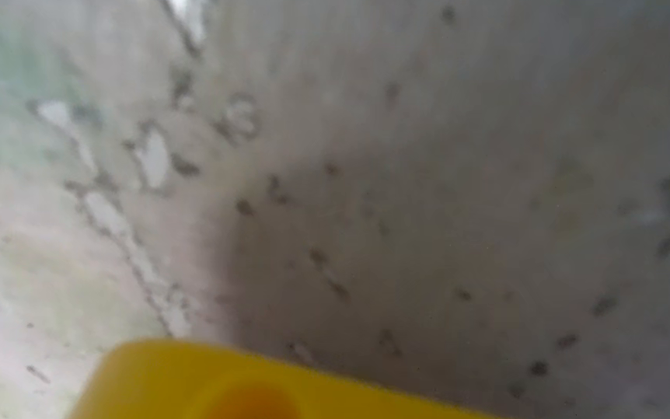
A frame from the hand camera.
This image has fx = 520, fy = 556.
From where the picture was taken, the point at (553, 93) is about 45 millimeters away.
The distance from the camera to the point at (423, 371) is 70 millimeters.
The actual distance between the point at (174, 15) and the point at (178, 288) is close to 34 millimeters.
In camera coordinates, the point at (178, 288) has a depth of 68 millimeters.
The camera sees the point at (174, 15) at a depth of 46 millimeters.
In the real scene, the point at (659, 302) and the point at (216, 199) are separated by 48 millimeters, point to point.
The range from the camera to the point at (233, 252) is 62 millimeters.
